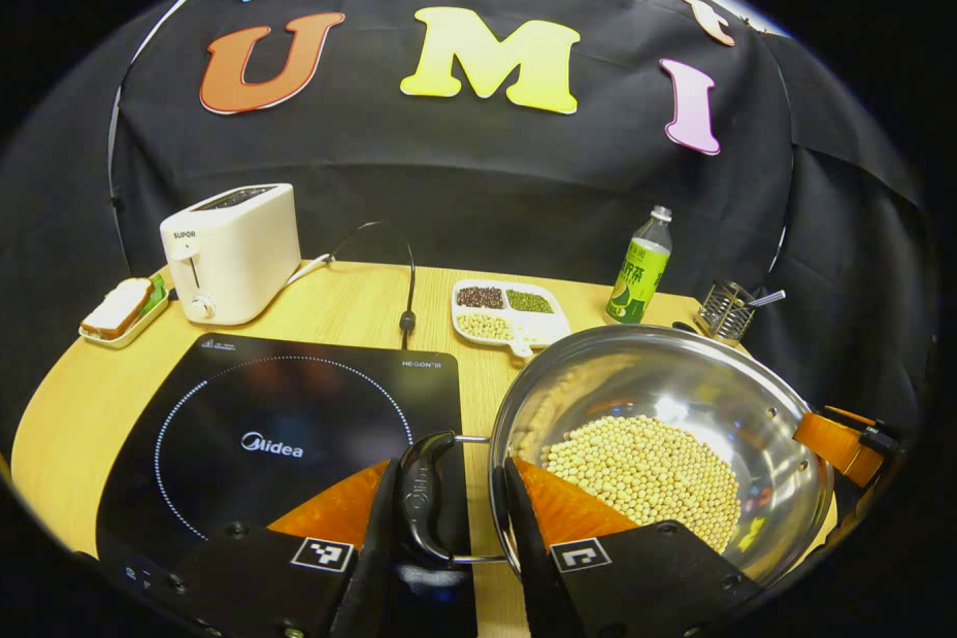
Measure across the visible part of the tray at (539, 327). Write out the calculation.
Actual size ≈ 14.4 cm
Edges: (452, 313), (569, 325)
Apparent size = √((569 - 452)² + (325 - 313)²) = 118 px
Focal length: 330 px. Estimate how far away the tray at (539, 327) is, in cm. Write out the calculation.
Depth = focal length · actual size / apparent size = 330 · 14.4 / 118 = 40.3 cm
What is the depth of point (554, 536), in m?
0.07
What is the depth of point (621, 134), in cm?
49.4
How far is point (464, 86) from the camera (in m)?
0.45
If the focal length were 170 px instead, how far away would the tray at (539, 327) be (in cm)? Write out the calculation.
Depth = focal length · actual size / apparent size = 170 · 14.4 / 118 = 20.7 cm
